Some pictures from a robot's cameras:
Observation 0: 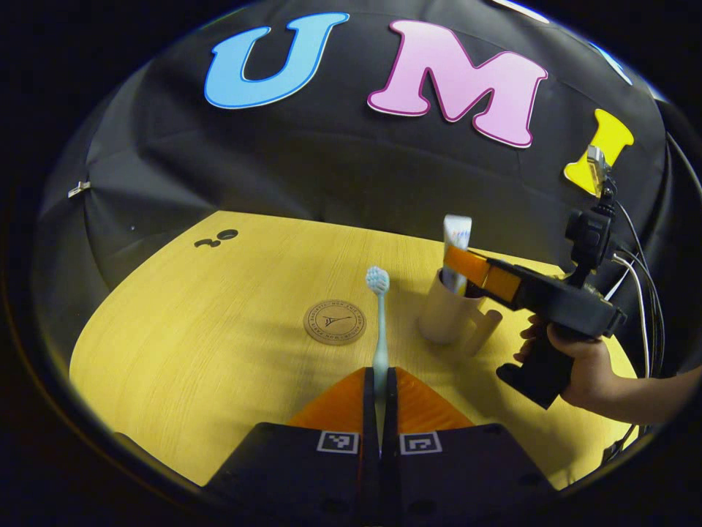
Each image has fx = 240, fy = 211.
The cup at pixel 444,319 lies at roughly 26.8 centimetres from the camera.
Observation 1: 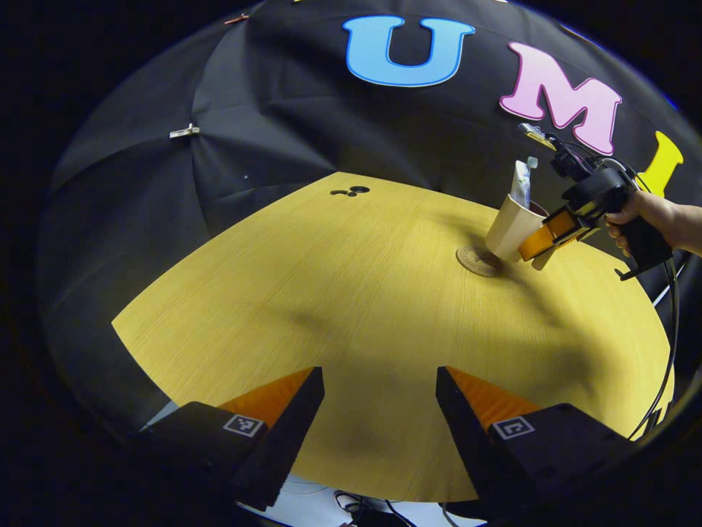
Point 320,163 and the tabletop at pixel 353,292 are 55.0 centimetres apart.
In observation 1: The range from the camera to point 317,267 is 33.9 centimetres.
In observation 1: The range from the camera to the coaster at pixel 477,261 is 37.5 centimetres.
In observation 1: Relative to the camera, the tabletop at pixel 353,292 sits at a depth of 30.1 centimetres.
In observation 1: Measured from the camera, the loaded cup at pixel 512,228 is 28.5 centimetres away.
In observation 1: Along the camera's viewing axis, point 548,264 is 37.4 centimetres out.
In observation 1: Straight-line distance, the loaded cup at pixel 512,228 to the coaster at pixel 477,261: 10.7 centimetres.
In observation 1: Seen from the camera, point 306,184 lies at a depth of 70.2 centimetres.
